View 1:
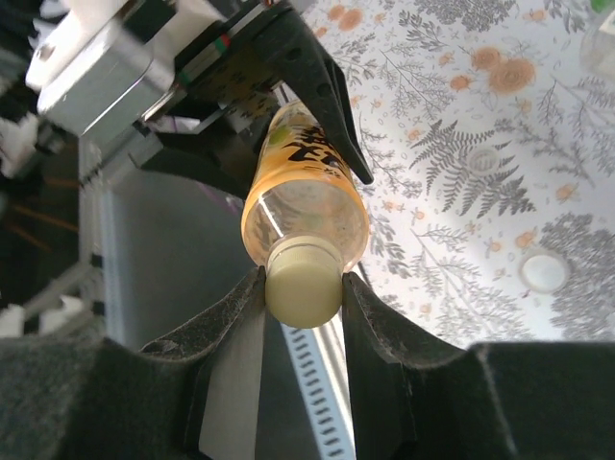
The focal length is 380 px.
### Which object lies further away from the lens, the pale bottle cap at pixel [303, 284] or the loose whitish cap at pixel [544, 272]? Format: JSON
{"result": "loose whitish cap"}

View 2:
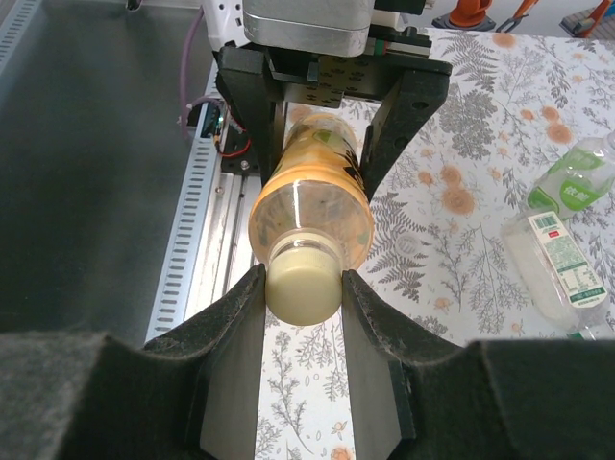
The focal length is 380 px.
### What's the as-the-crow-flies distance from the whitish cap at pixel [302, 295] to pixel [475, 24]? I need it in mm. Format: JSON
{"result_mm": 822}

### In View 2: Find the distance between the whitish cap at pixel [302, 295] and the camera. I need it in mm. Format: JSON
{"result_mm": 138}

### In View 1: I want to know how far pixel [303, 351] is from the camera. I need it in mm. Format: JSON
{"result_mm": 469}

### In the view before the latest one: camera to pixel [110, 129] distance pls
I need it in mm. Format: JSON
{"result_mm": 134}

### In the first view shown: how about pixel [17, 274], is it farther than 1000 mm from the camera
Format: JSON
{"result": true}

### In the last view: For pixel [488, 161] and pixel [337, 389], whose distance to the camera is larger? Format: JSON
{"result": "pixel [488, 161]"}

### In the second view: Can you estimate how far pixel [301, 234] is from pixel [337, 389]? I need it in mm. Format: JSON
{"result_mm": 327}

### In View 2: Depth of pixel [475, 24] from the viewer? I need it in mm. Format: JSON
{"result_mm": 749}

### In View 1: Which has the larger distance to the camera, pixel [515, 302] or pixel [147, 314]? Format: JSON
{"result": "pixel [147, 314]"}

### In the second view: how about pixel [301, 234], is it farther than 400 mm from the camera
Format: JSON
{"result": false}

